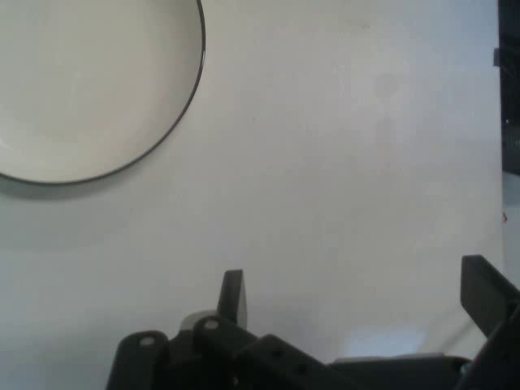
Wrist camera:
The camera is 0.355 metres above the table.
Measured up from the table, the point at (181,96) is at 0.018 metres.
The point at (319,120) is 0.000 metres above the table.
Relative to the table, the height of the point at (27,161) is 0.016 metres.
